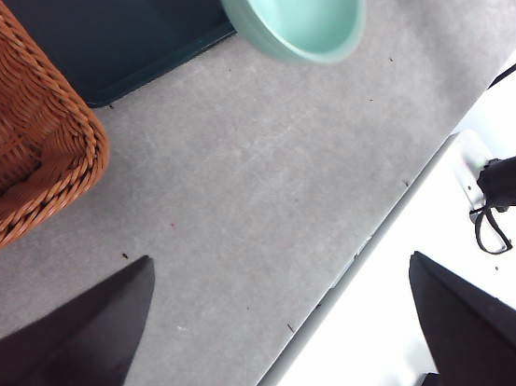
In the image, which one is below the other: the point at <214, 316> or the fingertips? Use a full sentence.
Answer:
The point at <214, 316> appears below the fingertips in the image.
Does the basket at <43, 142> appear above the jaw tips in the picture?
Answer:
Yes.
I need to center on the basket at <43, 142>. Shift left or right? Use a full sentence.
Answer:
In the photo, the basket at <43, 142> is found to the left of the gripper.
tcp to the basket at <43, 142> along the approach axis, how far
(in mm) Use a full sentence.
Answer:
Ignoring sideways offset, the basket at <43, 142> is ahead of the fingertips along the approach axis by 183 mm.
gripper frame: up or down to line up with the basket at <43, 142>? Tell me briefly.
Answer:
Move down.
